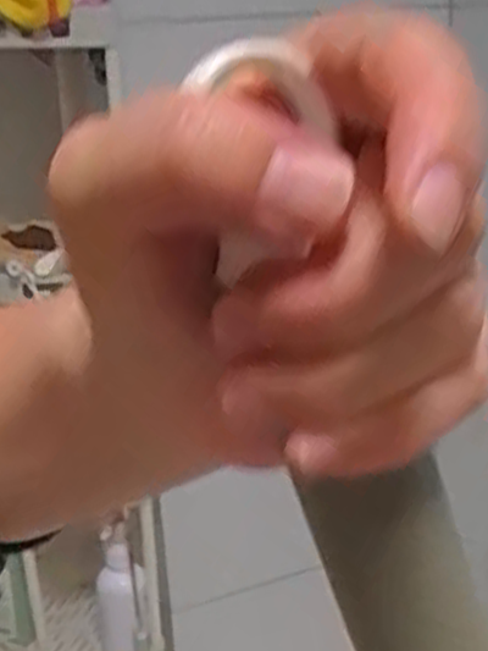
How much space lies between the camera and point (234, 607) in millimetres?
1422

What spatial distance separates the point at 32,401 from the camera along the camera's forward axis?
256 millimetres

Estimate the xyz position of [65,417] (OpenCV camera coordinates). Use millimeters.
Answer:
(-46, 24, 245)

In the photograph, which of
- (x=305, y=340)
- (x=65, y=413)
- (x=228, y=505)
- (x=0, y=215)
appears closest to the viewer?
(x=305, y=340)

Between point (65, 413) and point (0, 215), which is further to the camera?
point (0, 215)

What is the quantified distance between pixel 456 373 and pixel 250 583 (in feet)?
4.26

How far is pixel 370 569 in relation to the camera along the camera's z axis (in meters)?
0.20

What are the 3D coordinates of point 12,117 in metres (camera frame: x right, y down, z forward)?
(-0.264, -0.235, 1.109)

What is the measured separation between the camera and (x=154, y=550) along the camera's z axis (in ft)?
3.99

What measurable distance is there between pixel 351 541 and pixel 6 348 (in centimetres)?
11.8

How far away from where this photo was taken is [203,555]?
56.64 inches

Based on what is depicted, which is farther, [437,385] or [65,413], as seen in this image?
[65,413]

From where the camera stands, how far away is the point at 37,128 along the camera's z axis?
1.10 metres

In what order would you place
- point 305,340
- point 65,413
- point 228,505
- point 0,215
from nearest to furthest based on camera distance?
point 305,340
point 65,413
point 0,215
point 228,505

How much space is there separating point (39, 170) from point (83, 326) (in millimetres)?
917

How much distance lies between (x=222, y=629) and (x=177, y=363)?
1318 millimetres

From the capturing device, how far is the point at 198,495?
1417 mm

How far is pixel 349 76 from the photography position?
0.17 m

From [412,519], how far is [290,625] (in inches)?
49.82

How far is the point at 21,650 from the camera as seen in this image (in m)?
1.23

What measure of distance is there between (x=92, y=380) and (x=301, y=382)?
2.83 inches

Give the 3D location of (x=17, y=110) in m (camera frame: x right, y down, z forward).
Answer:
(-0.258, -0.243, 1.108)
